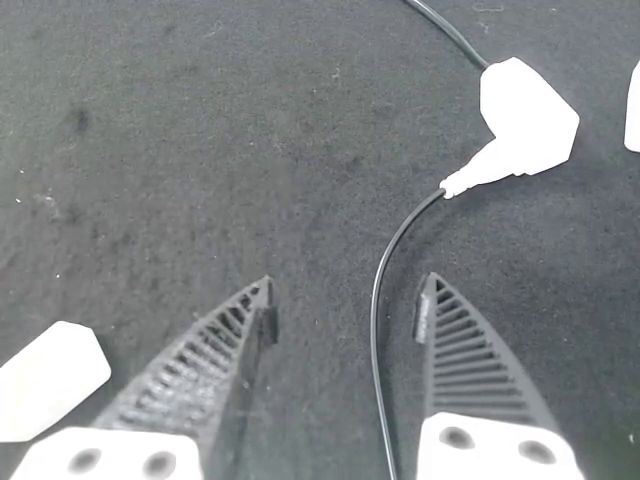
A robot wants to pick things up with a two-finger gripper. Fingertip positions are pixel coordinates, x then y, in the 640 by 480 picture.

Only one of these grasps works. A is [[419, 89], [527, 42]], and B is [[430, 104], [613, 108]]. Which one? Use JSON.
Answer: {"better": "B", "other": "misses"}

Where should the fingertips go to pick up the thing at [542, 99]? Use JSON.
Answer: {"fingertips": [[461, 70], [582, 186]]}

